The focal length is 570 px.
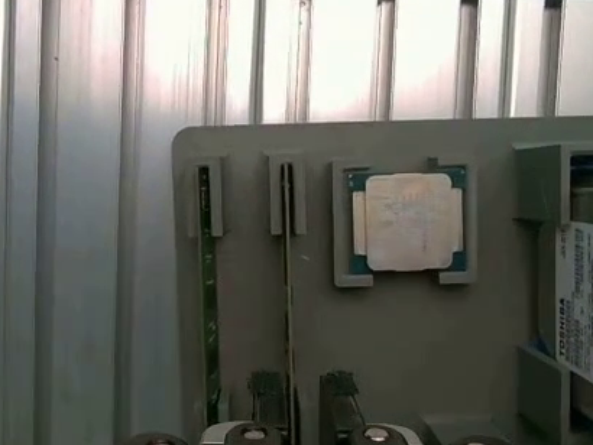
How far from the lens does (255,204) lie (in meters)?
0.264

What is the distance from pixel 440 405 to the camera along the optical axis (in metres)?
0.278

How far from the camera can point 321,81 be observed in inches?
10.68

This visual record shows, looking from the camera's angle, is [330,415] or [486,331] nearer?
[330,415]

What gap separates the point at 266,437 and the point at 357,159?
6.80 inches

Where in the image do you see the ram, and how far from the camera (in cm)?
[287, 291], 25.8 cm

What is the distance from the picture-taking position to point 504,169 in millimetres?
273

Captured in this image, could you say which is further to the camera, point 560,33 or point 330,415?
point 560,33

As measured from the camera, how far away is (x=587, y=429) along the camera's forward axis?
243 mm

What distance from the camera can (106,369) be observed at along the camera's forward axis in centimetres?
27.2

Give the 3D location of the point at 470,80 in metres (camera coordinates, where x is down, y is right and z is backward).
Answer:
(-0.068, 0.083, -0.277)

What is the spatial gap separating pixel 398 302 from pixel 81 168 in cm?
16.3

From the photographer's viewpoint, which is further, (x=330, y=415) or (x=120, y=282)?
(x=120, y=282)

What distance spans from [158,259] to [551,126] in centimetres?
19.7

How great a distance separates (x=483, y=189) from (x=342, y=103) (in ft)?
0.255

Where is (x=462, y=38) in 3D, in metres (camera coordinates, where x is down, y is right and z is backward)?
(-0.089, 0.079, -0.277)

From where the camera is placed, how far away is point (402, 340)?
0.898 feet

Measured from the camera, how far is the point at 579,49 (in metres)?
0.279
